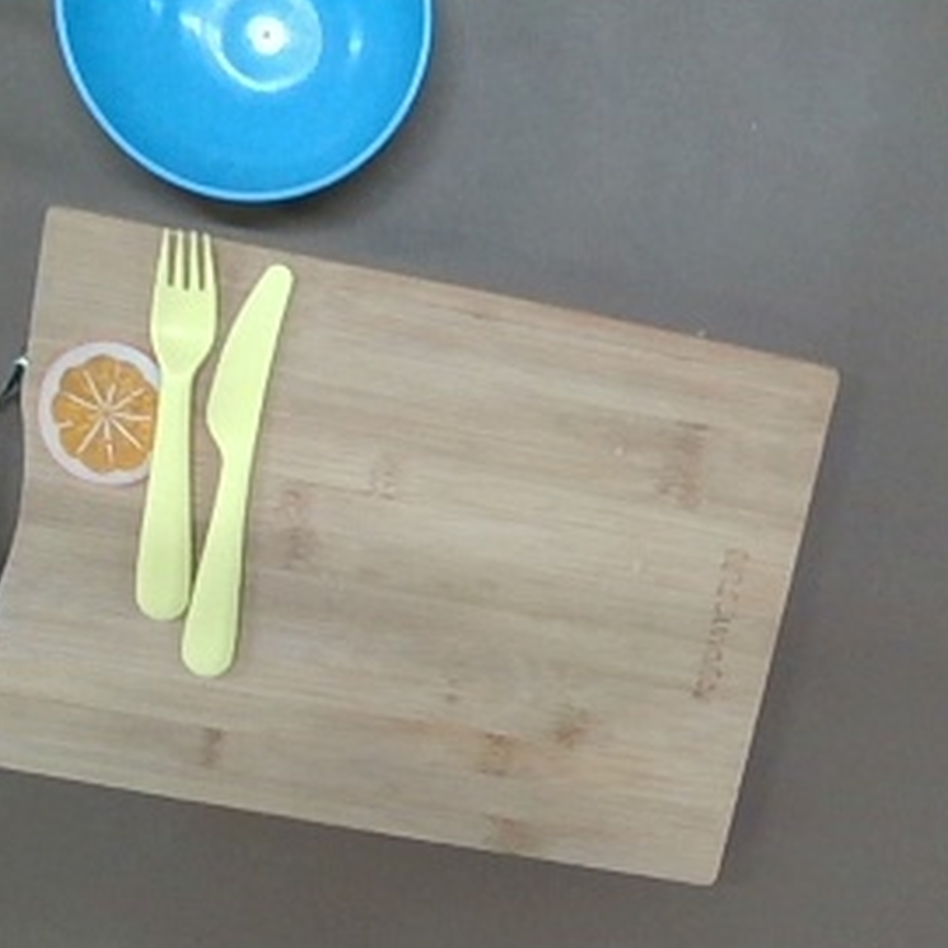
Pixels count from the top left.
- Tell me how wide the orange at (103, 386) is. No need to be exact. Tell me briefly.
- 5 cm, roughly.
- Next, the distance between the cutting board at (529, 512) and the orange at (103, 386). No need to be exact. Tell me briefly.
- approx 18 cm
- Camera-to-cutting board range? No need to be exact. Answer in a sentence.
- Its depth is about 58 cm.
